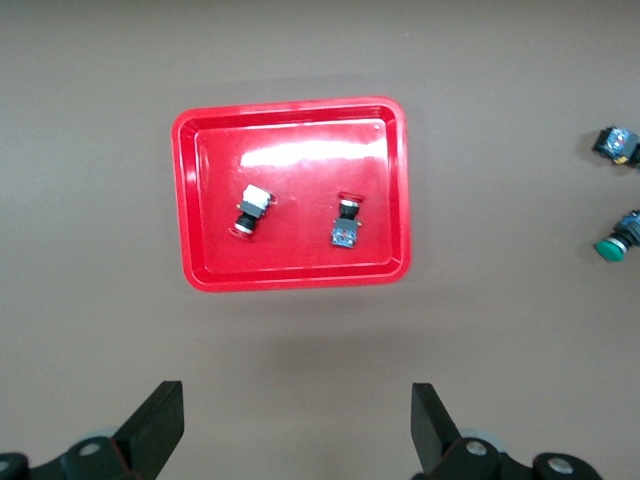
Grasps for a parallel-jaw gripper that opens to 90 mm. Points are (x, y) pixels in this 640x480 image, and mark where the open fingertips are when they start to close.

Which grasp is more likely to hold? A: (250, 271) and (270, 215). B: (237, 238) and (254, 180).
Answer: B

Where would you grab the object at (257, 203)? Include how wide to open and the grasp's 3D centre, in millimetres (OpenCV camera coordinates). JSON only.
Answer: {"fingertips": [[236, 205], [271, 220]], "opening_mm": 56, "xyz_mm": [-102, -46, 572]}

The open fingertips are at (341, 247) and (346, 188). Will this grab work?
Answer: Yes

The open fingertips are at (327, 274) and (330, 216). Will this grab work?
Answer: No

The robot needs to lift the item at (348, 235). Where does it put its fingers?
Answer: [[329, 215], [366, 223]]

